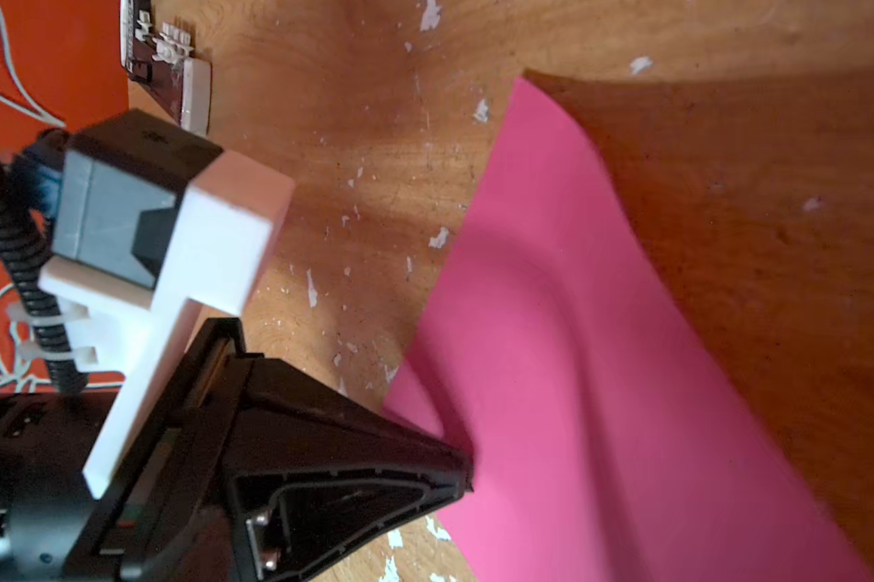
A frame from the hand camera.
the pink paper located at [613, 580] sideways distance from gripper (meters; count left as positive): -0.037
